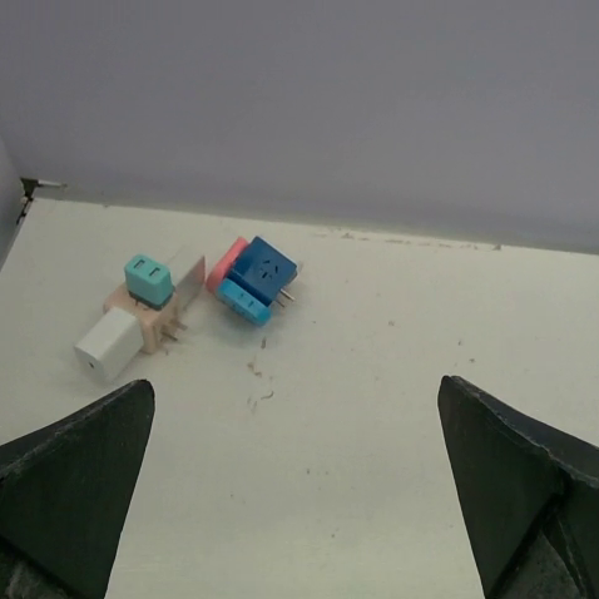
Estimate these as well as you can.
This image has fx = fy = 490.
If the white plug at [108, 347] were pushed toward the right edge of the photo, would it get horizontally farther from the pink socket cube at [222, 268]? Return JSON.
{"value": "no"}
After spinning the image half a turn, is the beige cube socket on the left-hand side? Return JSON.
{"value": "no"}
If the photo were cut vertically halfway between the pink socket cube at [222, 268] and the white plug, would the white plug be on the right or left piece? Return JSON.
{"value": "left"}
